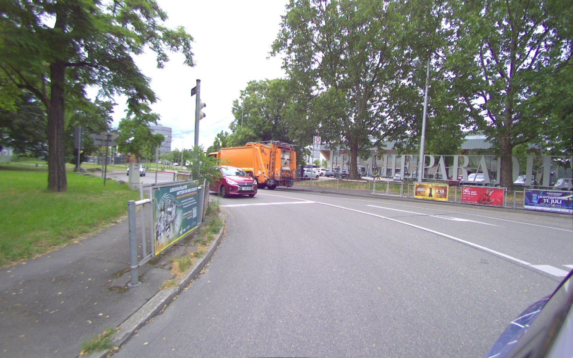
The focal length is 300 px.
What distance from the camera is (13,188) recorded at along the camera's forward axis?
1025 centimetres

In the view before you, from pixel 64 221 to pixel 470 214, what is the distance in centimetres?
1178

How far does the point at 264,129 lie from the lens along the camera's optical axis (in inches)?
1404

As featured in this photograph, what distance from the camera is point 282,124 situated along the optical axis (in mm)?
36712

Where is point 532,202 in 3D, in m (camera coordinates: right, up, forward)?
(11.78, -1.21, 13.95)

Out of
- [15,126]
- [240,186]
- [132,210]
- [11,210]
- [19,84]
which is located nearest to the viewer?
[132,210]

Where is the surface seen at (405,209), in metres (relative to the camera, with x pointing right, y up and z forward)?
(4.51, -1.21, 10.88)

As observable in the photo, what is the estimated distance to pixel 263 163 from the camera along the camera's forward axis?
70.2ft

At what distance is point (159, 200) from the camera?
410cm

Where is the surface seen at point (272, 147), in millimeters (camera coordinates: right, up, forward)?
(-685, 1913, 20748)

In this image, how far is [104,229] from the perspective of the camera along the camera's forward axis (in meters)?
5.77

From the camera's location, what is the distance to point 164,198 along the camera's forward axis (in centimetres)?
423

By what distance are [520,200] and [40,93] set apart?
73.3 feet

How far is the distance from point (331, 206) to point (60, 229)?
8252 mm

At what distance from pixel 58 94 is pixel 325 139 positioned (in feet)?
78.9

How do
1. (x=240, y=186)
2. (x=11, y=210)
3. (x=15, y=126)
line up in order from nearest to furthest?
(x=11, y=210) → (x=240, y=186) → (x=15, y=126)

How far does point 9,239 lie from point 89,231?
1.20 m

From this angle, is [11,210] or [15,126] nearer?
[11,210]

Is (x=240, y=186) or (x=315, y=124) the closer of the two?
(x=240, y=186)

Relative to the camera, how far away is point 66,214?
239 inches

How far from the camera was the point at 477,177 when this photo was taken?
22382 millimetres

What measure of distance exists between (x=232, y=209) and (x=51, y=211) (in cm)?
495
